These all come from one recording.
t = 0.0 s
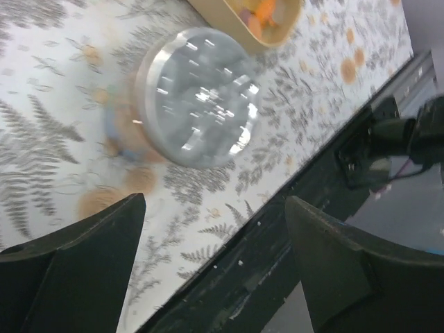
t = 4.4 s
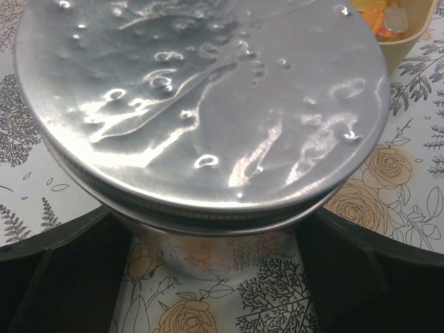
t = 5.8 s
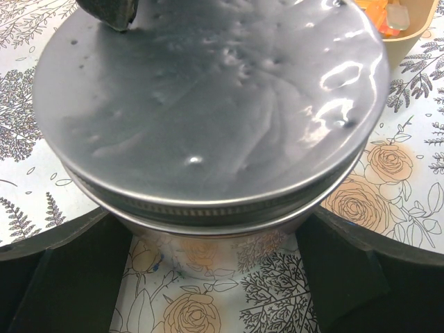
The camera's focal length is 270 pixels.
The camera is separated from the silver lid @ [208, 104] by 6.1 centimeters.
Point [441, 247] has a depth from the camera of 13.9 centimeters.
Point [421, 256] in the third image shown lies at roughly 6.9 centimeters from the camera.
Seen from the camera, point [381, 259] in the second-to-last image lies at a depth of 6.8 centimeters.
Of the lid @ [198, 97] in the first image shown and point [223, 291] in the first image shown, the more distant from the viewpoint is point [223, 291] in the first image shown.
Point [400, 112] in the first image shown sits 51.8 centimeters from the camera.
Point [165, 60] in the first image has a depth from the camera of 15.9 centimeters.
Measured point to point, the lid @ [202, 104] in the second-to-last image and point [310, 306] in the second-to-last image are 11.1 centimeters apart.
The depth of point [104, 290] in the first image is 10.0 centimeters.
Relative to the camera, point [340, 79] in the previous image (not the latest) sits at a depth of 7.1 centimeters.
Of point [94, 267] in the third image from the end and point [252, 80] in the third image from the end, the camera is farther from point [252, 80] in the third image from the end.
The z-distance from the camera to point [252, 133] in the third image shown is 5.8 centimeters.
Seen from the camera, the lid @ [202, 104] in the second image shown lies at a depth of 6.6 centimeters.
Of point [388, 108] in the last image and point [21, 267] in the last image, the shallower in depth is point [21, 267] in the last image.
